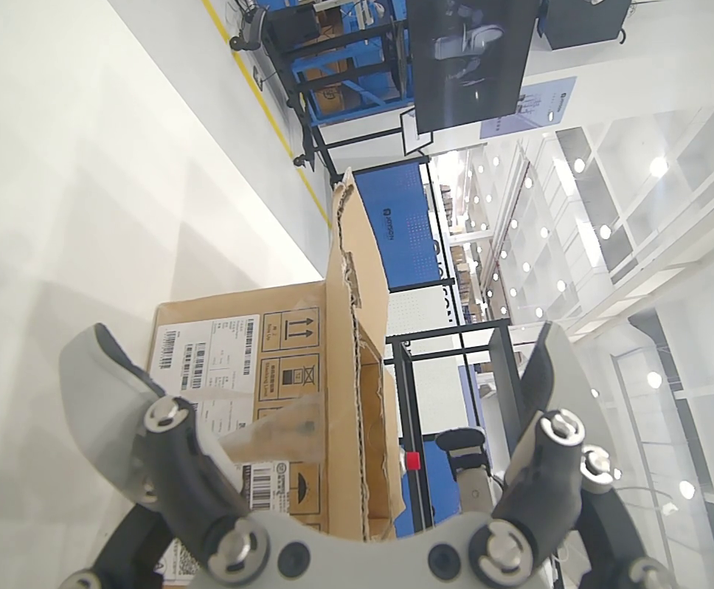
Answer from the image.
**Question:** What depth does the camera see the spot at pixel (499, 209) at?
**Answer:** 207.3in.

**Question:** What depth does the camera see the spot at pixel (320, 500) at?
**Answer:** 8.5in.

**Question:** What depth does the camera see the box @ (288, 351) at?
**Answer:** 10.7in.

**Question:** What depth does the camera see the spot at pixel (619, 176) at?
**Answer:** 172.9in.

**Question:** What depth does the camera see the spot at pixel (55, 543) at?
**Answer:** 7.3in.

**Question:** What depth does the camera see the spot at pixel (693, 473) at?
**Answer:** 159.5in.

